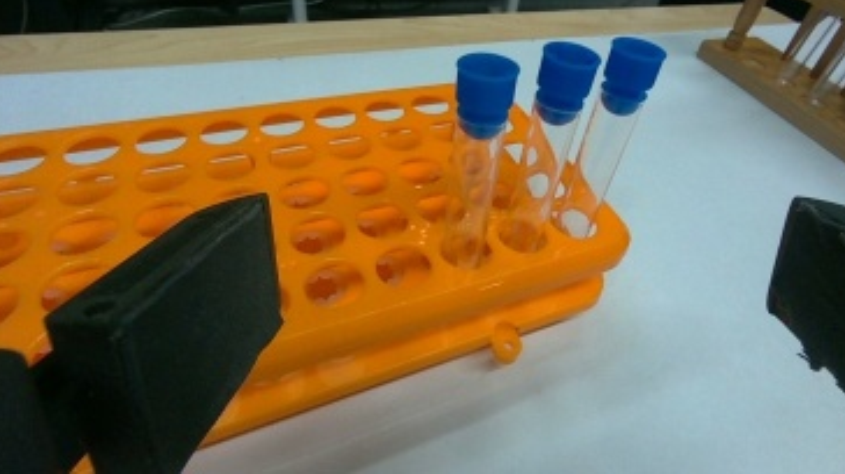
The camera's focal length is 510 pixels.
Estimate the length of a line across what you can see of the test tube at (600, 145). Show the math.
Real span ≈ 7.2 cm
Edges: (566, 231), (642, 41)
Span in pixels = √((642 − 566)² + (231 − 41)²) = 205 px
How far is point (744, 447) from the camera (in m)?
0.185
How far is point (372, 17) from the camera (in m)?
1.830
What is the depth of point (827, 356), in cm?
7.4
